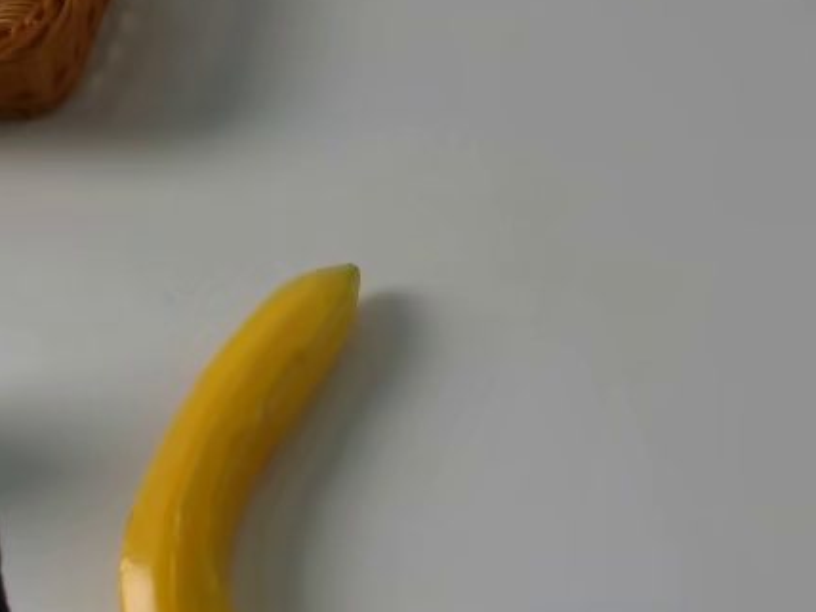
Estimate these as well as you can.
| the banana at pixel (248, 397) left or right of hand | left |
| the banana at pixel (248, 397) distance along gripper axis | 25cm |
